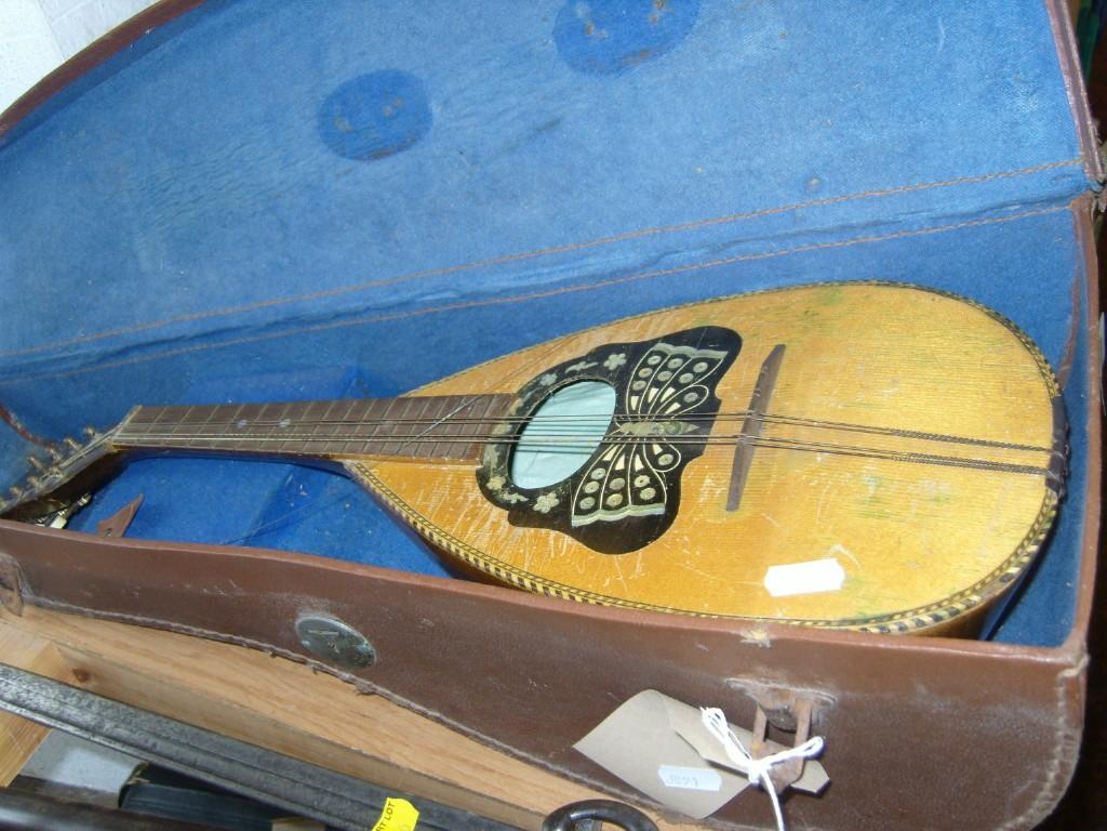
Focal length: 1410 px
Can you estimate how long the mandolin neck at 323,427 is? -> 0.220 m
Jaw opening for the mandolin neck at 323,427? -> 0.032 m
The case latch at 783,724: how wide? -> 0.033 m
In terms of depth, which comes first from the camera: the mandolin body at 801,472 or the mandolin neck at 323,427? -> The mandolin body
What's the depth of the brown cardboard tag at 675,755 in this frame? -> 0.618 m
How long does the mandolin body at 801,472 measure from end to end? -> 0.312 m
